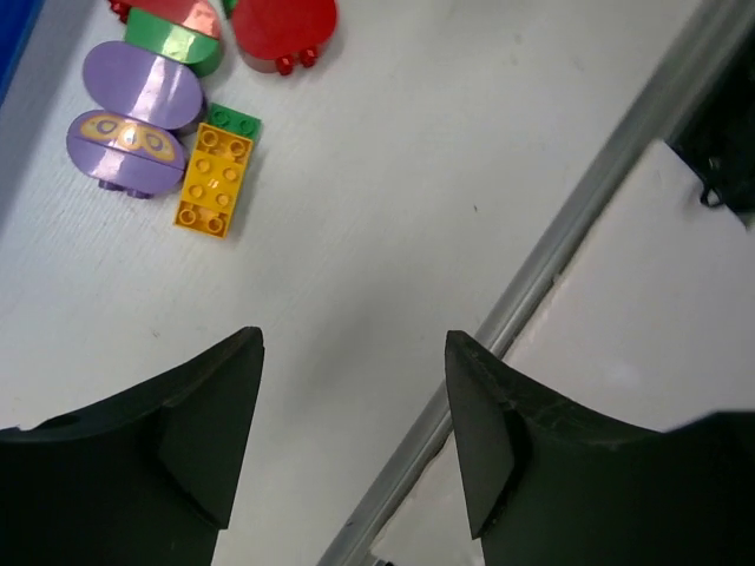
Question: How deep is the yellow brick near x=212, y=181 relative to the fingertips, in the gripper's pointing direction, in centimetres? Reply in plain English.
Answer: For the fingertips to be even with the yellow brick near x=212, y=181, the arm must advance 14.3 cm.

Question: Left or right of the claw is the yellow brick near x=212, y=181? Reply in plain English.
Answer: To center on the yellow brick near x=212, y=181, the arm must translate left.

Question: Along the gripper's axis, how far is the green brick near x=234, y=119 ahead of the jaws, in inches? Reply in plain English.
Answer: Projected onto the approach axis, the distance from the fingertips to the green brick near x=234, y=119 comes to 7.3 in.

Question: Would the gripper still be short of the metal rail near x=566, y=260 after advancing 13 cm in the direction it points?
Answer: Yes

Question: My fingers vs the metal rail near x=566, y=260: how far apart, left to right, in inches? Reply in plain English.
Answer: The lateral shift required before the jaws line up with the metal rail near x=566, y=260 is 6.5 in to the right.

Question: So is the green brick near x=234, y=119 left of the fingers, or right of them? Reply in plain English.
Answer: Relative to my fingers, the green brick near x=234, y=119 is on my left.

